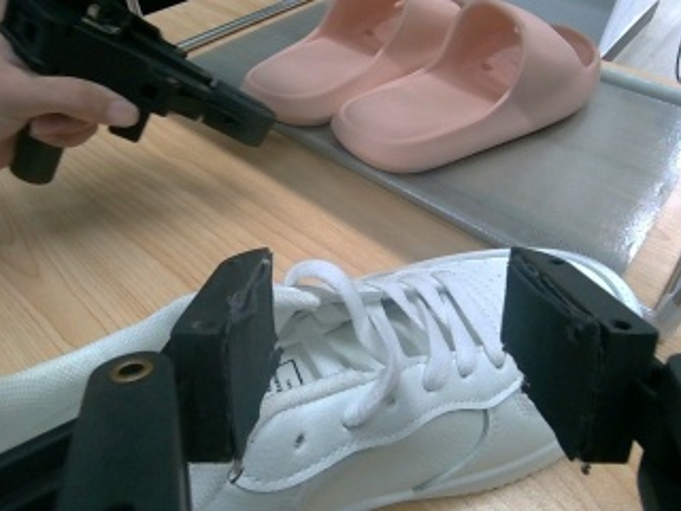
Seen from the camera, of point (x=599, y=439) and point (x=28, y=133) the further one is point (x=28, y=133).
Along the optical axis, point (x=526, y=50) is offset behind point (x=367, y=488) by 17.8 cm.
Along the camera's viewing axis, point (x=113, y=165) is 35.6 cm out.
